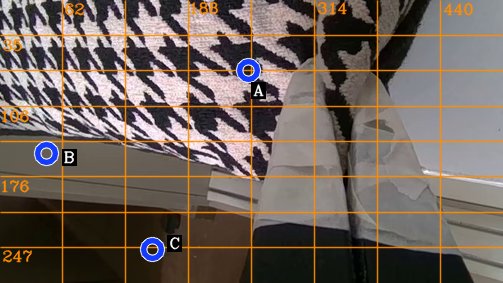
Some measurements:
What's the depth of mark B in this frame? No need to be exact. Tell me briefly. Looks like 68 centimetres.
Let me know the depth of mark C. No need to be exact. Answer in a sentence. It's roughly 107 centimetres from the lens.
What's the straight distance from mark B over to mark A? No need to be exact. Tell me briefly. Around 61 centimetres.
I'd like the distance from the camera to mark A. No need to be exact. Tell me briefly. 14 centimetres.
